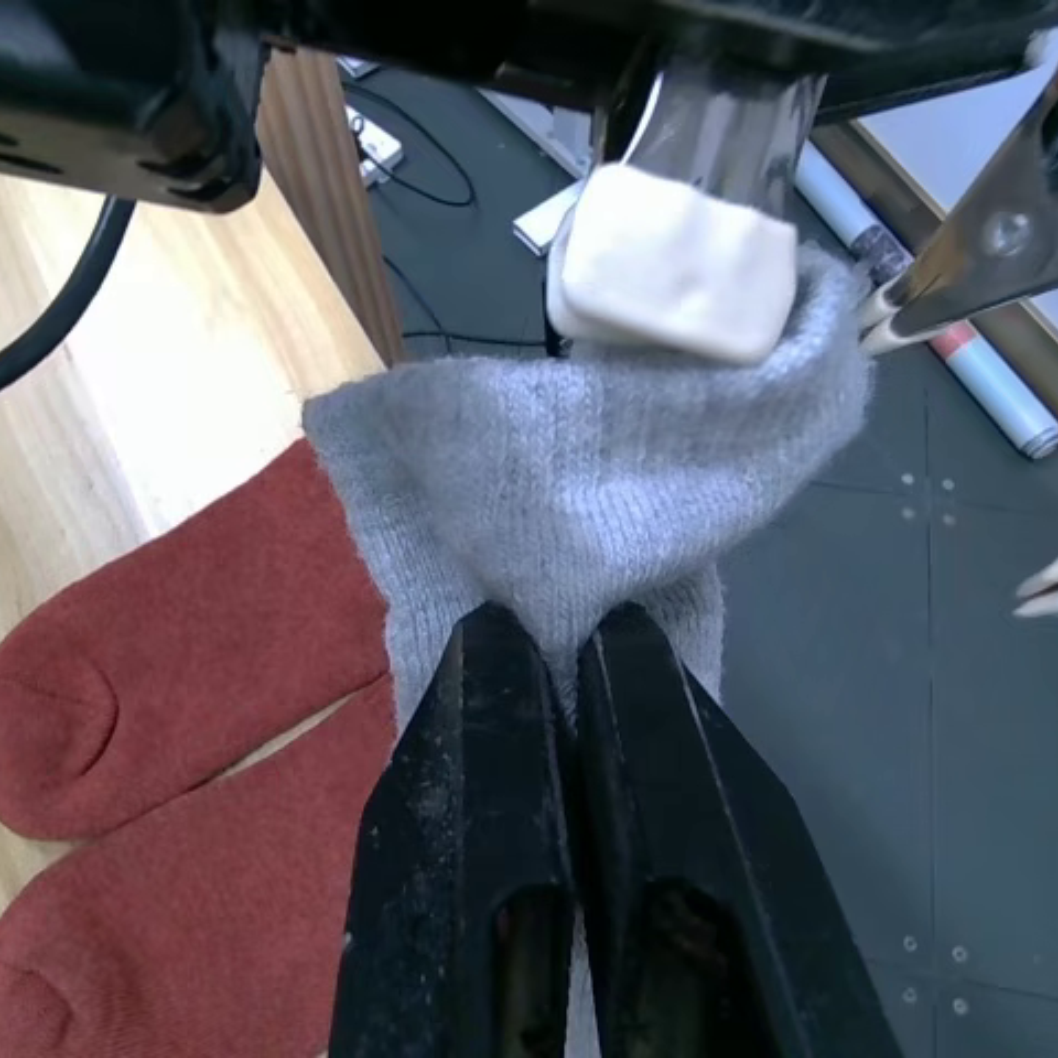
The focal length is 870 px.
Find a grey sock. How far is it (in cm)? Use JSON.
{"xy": [591, 497], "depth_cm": 8.2}
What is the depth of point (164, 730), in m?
0.257
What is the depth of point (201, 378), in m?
0.324
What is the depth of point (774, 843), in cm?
6.2
